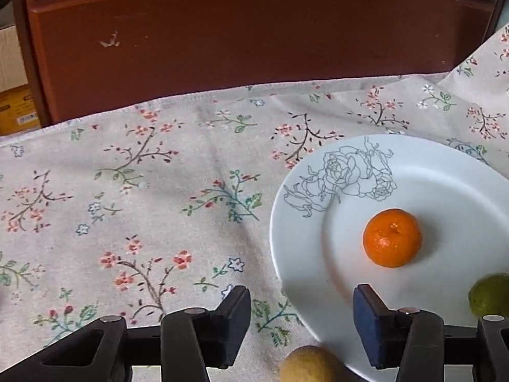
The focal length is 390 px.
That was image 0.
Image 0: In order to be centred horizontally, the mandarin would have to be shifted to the left.
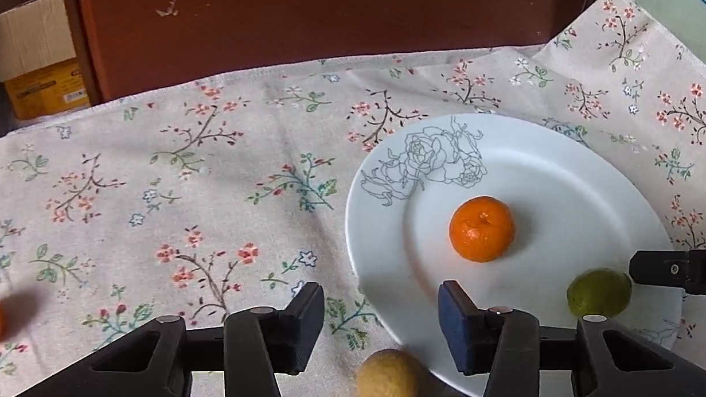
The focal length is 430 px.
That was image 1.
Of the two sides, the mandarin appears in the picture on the right.
